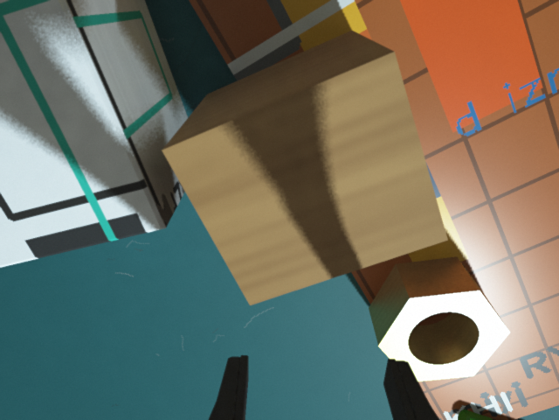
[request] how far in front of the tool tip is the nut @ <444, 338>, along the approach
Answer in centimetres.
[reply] around 5.9 cm
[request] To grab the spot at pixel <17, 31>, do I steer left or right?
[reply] left
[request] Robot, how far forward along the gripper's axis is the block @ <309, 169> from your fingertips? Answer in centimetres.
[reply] around 1.4 cm
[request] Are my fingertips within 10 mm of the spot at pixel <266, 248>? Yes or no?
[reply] no
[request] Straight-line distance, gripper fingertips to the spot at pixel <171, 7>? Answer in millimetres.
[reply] around 103 mm
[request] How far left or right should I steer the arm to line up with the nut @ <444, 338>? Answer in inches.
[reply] right: 2.2 in
